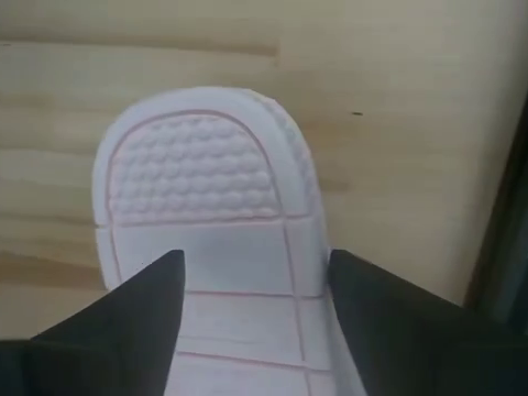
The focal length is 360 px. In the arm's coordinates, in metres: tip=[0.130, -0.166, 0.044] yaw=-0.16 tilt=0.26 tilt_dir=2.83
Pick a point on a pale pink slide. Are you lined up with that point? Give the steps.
Pale pink slide: at (205, 187)
Where the gripper would land: (270, 241)
Gap right in the image: about -0.023 m
Gap up in the image: about 0.018 m
Image right, in the arm's axes = (cos(yaw), sin(yaw)) = (cos(-0.16), sin(-0.16)) = (0.987, -0.159)
Image up, in the arm's axes = (-sin(yaw), cos(yaw)) = (0.159, 0.987)
Move = gap right * image right + gap up * image up = -0.023 * (0.987, -0.159) + 0.018 * (0.159, 0.987) = (-0.020, 0.021) m
New position = tip + move = (0.130, -0.166) + (-0.020, 0.021) = (0.110, -0.145) m
Length of the move = sqrt((-0.020)^2 + 0.021^2) = 0.029 m
Lined up (within 0.02 m)? 0.029 >= 0.02, so no
